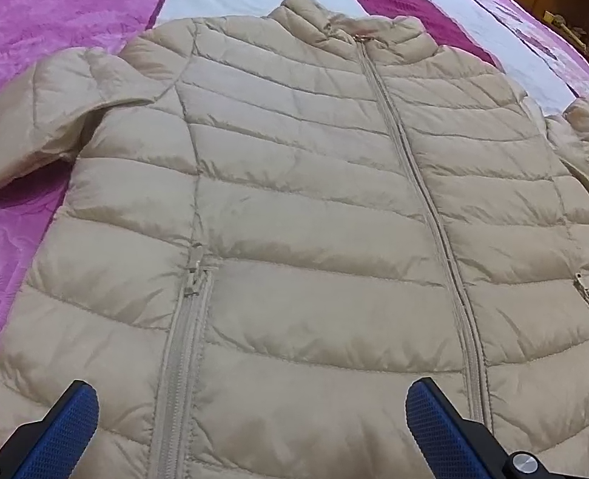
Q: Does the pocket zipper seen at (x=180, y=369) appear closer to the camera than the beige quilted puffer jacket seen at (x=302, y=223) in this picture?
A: Yes.
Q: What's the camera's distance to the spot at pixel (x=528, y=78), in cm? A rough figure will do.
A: Roughly 46 cm.
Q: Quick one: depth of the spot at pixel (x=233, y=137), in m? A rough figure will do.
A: It's 0.23 m away.
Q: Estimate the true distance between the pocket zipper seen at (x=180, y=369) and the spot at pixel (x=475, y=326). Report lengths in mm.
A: That's roughly 143 mm.
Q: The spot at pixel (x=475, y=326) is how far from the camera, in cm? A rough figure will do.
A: Roughly 17 cm from the viewpoint.
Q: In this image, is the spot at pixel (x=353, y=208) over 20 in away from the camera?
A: No.
